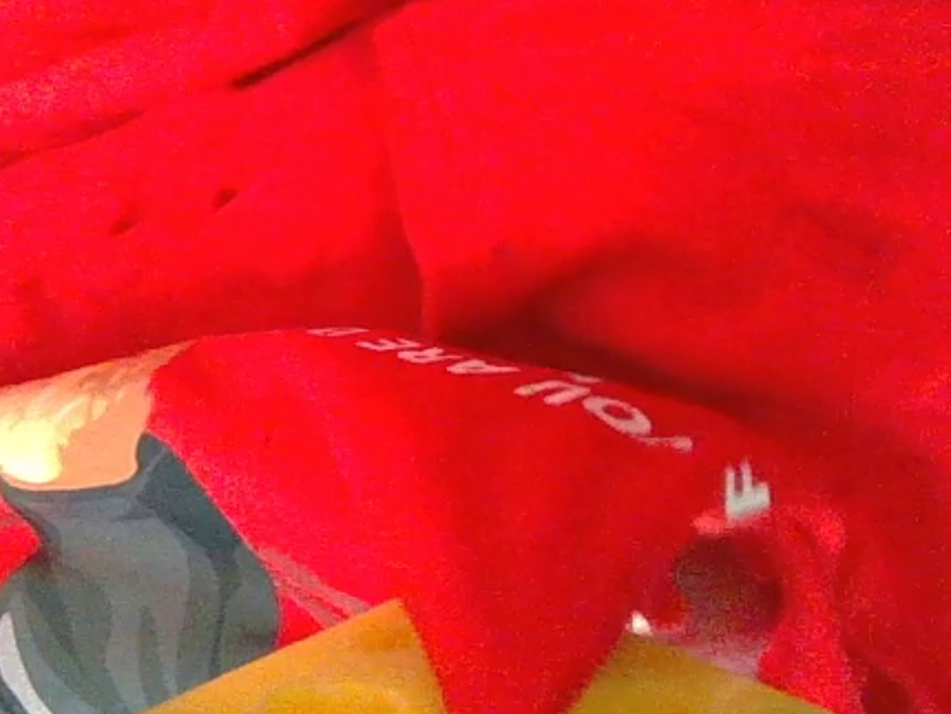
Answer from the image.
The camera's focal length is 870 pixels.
Input: Tell me how far the end effector's fingertips are from the red cloth near (746, 102). Use centimeters. Tell me briefly.
Output: 6.8 cm.
